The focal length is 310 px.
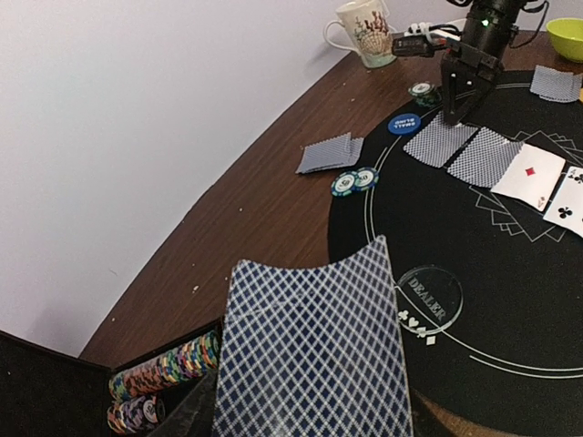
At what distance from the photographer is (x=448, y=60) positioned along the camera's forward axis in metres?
0.287

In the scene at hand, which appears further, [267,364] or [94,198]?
[94,198]

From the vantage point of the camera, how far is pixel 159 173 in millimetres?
503

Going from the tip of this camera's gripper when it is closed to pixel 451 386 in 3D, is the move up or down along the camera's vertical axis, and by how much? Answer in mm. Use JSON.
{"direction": "down", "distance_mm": 66}

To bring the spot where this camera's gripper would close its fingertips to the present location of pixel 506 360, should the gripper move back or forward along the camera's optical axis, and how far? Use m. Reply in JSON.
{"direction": "forward", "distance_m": 0.084}

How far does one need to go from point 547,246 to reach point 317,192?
28.0cm

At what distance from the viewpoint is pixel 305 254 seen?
0.345 metres

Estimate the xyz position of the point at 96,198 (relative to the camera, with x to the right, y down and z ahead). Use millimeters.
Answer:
(-348, -49, 441)

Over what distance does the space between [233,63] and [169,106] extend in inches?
6.05

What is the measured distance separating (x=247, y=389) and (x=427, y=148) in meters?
0.351

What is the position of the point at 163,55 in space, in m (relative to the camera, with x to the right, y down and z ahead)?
(-0.239, -0.299, 0.441)

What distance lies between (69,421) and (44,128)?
1.395 feet

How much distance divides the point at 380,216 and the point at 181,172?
1.246 ft

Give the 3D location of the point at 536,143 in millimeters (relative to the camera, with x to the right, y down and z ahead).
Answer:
(271, -96, 270)

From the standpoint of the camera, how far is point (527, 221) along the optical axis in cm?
23.1

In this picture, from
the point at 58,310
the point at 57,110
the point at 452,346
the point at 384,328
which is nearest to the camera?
the point at 384,328

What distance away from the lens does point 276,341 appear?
8.5cm

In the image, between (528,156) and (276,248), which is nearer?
(528,156)

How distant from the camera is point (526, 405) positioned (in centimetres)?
15.0

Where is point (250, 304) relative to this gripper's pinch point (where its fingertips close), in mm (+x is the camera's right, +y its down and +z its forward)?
(-17, -28, 0)

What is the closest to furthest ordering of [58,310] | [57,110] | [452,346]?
[452,346], [57,110], [58,310]

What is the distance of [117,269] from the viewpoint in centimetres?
49.6

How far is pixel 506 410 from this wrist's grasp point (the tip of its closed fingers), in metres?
0.175

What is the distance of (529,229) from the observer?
8.87 inches

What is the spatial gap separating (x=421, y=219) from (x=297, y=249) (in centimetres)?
14.4

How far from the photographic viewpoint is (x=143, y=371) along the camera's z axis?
0.941 ft
